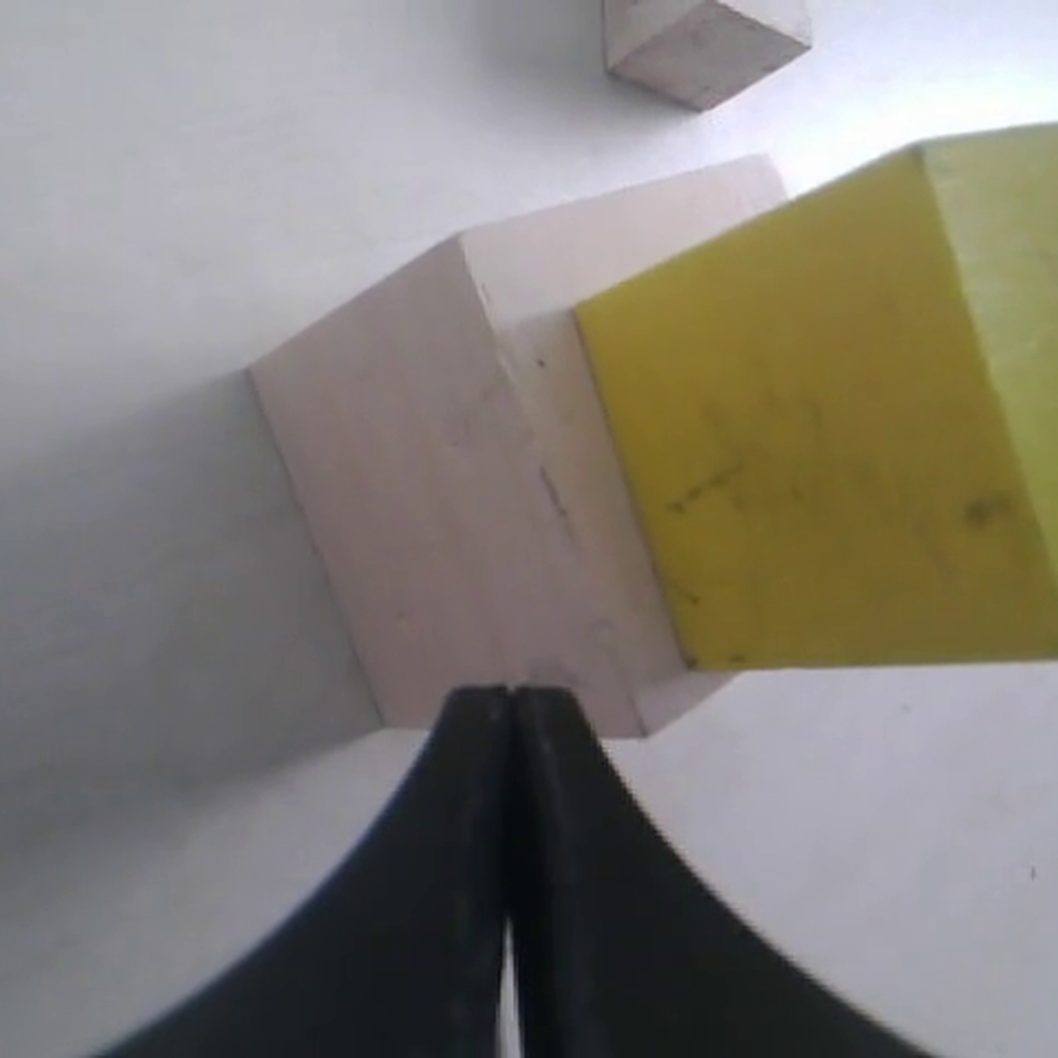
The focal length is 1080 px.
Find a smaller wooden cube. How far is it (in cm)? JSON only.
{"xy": [697, 54], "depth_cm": 28.0}
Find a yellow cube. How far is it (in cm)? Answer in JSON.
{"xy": [913, 408], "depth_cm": 12.2}
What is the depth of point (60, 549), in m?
0.188
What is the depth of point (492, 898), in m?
0.083
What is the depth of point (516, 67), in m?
0.268
